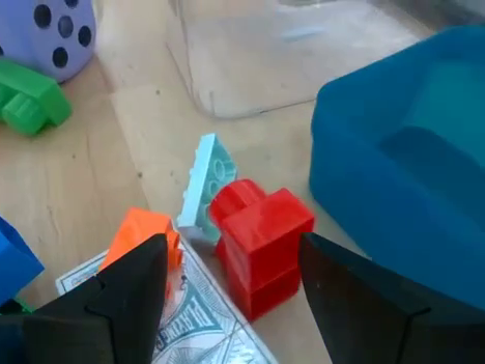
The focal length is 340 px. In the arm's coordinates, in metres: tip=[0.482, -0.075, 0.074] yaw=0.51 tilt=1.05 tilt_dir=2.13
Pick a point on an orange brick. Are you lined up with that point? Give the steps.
Orange brick: pixel (138, 224)
Going straight down, the gripper lands at: (232, 306)
Gap right in the image ≈ -0.038 m
Gap up in the image ≈ 0.022 m
Image right, in the arm's axes = (cos(yaw), sin(yaw)) = (cos(0.51), sin(0.51)) = (0.873, 0.488)
Image up, in the arm's axes = (-sin(yaw), cos(yaw)) = (-0.488, 0.873)
Move = gap right × image right + gap up × image up = -0.038 × (0.873, 0.488) + 0.022 × (-0.488, 0.873) = (-0.044, 0.001) m
Target = tip + move = (0.482, -0.075) + (-0.044, 0.001) = (0.438, -0.074) m
Distance to move = √((-0.044)² + 0.001²) = 0.044 m
Lined up (within 0.02 m)? 0.044 ≥ 0.02, so no
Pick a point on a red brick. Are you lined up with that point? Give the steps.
Red brick: pixel (260, 247)
Going straight down, the gripper lands at: (232, 306)
Gap right in the image ≈ 0.011 m
Gap up in the image ≈ 0.004 m
Image right, in the arm's axes = (cos(yaw), sin(yaw)) = (cos(0.51), sin(0.51)) = (0.873, 0.488)
Image up, in the arm's axes = (-sin(yaw), cos(yaw)) = (-0.488, 0.873)
Move = gap right × image right + gap up × image up = 0.011 × (0.873, 0.488) + 0.004 × (-0.488, 0.873) = (0.008, 0.009) m
Target = tip + move = (0.482, -0.075) + (0.008, 0.009) = (0.490, -0.066) m
Distance to move = √(0.008² + 0.009²) = 0.012 m
Lined up (within 0.02 m)? 0.012 < 0.02, so yes
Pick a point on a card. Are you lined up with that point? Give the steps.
Card: pixel (177, 316)
Going straight down, the gripper lands at: (232, 306)
Gap right in the image ≈ -0.024 m
Gap up in the image ≈ -0.005 m
Image right, in the arm's axes = (cos(yaw), sin(yaw)) = (cos(0.51), sin(0.51)) = (0.873, 0.488)
Image up, in the arm's axes = (-sin(yaw), cos(yaw)) = (-0.488, 0.873)
Move = gap right × image right + gap up × image up = -0.024 × (0.873, 0.488) + (-0.005) × (-0.488, 0.873) = (-0.019, -0.016) m
Target = tip + move = (0.482, -0.075) + (-0.019, -0.016) = (0.463, -0.091) m
Distance to move = √((-0.019)² + (-0.016)²) = 0.025 m
Lined up (within 0.02 m)? 0.025 ≥ 0.02, so no
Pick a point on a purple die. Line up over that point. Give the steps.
Purple die: pixel (35, 31)
Going straight down, the gripper lands at: (232, 306)
Gap right in the image ≈ -0.131 m
Gap up in the image ≈ 0.183 m
Image right, in the arm's axes = (cos(yaw), sin(yaw)) = (cos(0.51), sin(0.51)) = (0.873, 0.488)
Image up, in the arm's axes = (-sin(yaw), cos(yaw)) = (-0.488, 0.873)
Move = gap right × image right + gap up × image up = -0.131 × (0.873, 0.488) + 0.183 × (-0.488, 0.873) = (-0.204, 0.096) m
Target = tip + move = (0.482, -0.075) + (-0.204, 0.096) = (0.278, 0.021) m
Distance to move = √((-0.204)² + 0.096²) = 0.225 m
Lined up before the move (within 0.02 m)? 0.225 ≥ 0.02, so no
